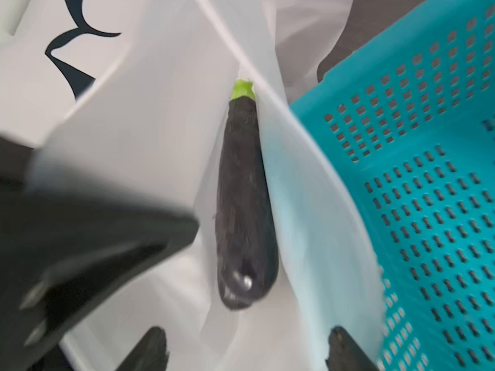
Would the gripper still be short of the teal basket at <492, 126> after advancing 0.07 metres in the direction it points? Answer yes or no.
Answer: Yes
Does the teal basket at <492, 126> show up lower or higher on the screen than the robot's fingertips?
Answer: Higher
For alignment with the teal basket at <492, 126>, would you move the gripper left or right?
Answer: right
